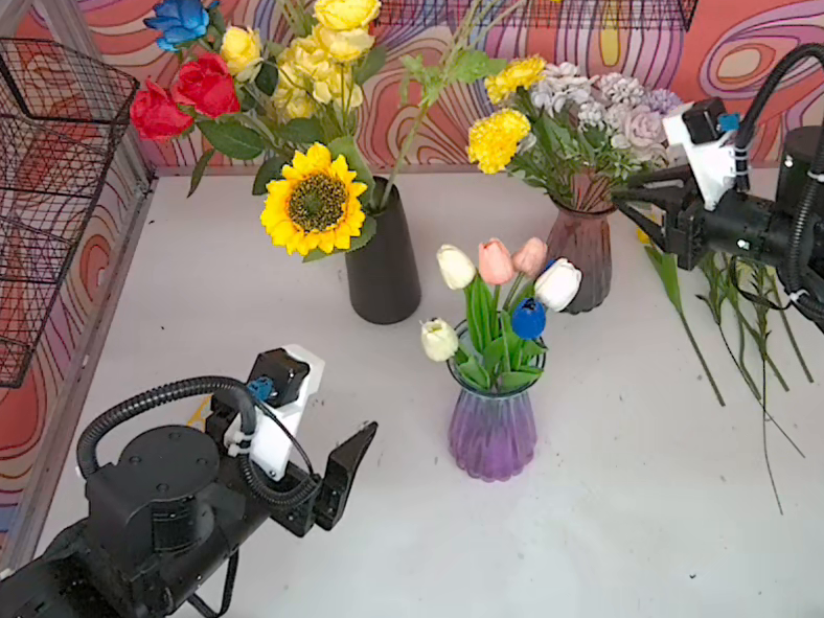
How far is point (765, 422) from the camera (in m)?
0.952
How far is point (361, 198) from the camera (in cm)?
66.1
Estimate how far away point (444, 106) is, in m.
1.178
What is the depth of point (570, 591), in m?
0.833
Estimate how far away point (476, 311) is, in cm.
76.0
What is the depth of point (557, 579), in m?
0.833
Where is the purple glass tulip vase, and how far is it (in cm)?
(490, 440), 96.5 cm
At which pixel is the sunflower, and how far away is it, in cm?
(312, 209), 66.7 cm
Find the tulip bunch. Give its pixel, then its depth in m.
(507, 295), 0.774 m
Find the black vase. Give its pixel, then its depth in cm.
(379, 291), 103.2 cm
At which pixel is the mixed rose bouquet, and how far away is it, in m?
(229, 97), 0.694 m
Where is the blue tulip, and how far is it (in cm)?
(531, 316), 67.2 cm
